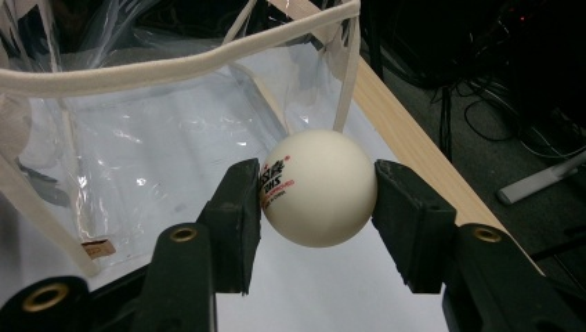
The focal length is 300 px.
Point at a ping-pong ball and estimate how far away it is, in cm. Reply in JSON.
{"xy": [318, 176], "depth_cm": 8.1}
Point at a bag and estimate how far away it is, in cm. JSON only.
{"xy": [151, 96], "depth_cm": 39.0}
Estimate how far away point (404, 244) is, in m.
0.077
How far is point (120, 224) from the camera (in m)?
0.295
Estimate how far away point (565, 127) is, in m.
1.536
